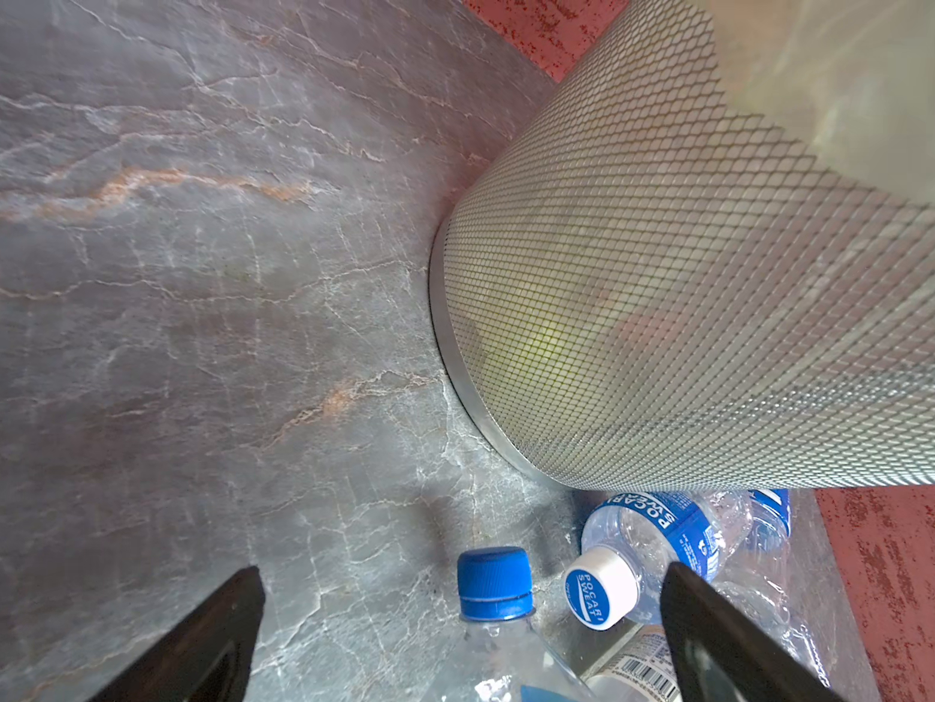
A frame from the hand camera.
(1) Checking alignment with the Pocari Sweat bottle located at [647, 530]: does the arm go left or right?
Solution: Easy: right.
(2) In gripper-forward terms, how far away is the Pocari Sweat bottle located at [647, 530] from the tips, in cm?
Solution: 9 centimetres ahead.
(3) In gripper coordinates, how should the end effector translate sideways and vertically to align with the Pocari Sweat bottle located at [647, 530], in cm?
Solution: The gripper should go 10 centimetres to the right and 9 centimetres down.
